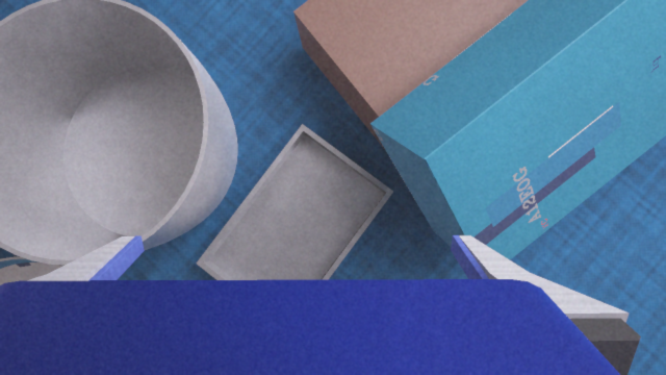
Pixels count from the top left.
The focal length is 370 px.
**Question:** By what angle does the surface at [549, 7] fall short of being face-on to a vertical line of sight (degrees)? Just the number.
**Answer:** 51

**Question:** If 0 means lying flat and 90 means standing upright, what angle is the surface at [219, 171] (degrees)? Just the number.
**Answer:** 87

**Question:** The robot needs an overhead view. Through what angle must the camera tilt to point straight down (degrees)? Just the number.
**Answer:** 5

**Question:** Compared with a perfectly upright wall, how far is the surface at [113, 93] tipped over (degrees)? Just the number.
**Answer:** 90

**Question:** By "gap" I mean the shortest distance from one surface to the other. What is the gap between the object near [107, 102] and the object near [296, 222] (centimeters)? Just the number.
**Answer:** 1.2

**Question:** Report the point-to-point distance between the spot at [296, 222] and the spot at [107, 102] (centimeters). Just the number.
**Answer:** 14.9

